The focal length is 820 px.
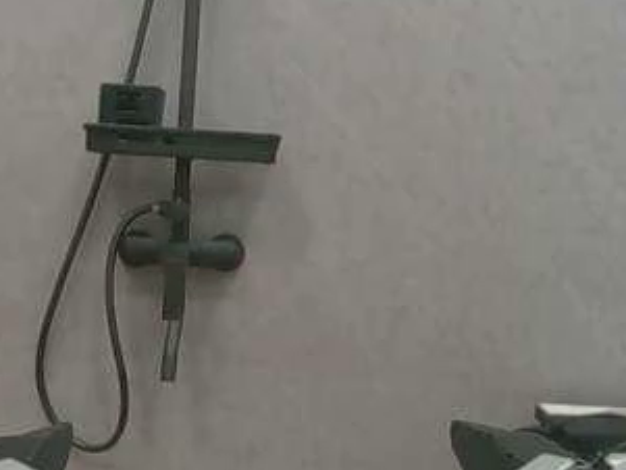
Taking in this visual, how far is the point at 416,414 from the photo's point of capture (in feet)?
4.351

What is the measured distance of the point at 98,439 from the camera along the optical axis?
129.0cm

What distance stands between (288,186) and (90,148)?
31.4 cm

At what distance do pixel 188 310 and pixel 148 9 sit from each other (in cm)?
46.8

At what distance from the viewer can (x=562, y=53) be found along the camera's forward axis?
1.299 metres

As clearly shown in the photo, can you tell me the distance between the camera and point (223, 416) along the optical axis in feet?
4.270

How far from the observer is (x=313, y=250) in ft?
4.241

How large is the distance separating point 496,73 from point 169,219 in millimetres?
545

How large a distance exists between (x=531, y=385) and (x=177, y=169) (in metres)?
0.652

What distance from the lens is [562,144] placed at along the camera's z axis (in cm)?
131.1

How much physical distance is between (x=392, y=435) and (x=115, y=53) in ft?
2.437

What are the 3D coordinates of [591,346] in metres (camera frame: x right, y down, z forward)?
(0.434, 0.176, 1.340)

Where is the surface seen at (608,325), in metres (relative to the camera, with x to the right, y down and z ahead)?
(0.459, 0.143, 1.340)

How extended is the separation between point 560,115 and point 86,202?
0.741 m

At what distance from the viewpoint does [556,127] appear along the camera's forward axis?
130.8 cm

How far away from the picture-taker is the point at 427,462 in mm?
1334

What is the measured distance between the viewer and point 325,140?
128.1 cm

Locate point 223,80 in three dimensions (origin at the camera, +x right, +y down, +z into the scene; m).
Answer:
(-0.139, -0.238, 1.261)
